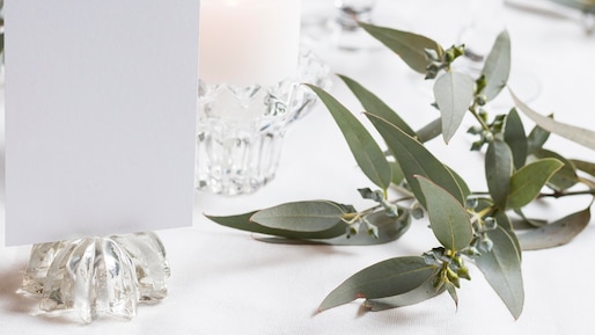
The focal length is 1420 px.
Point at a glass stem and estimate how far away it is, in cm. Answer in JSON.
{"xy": [485, 6], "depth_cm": 100.3}
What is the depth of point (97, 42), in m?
0.636
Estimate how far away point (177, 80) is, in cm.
65.5
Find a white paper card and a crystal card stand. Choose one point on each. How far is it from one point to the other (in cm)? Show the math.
White paper card: pixel (101, 88), depth ~ 64.6 cm
Crystal card stand: pixel (97, 275), depth ~ 68.0 cm
Offset across the image ~ 8.9 cm
Depth offset = 68.0 - 64.6 = 3.4 cm
Distance = sqrt(offset across the image**2 + depth offset**2) = sqrt(8.9**2 + 3.4**2) = 9.5 cm
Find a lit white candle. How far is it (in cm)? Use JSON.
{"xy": [248, 21], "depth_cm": 74.5}
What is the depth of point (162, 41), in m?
0.646
